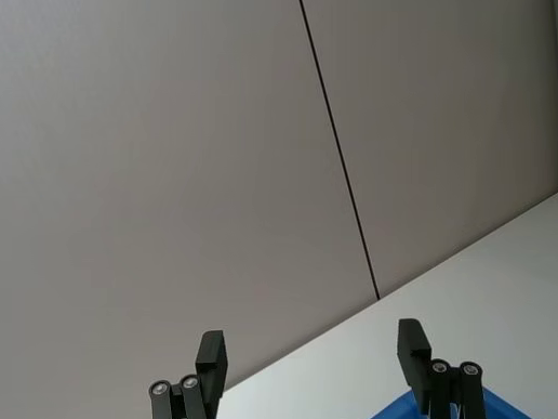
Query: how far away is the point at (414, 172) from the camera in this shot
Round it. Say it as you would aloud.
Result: Sixty centimetres.
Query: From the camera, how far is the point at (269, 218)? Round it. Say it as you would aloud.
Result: Fifty-two centimetres.
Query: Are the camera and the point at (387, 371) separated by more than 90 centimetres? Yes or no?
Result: No.
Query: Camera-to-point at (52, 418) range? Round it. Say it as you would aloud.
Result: Forty-five centimetres.
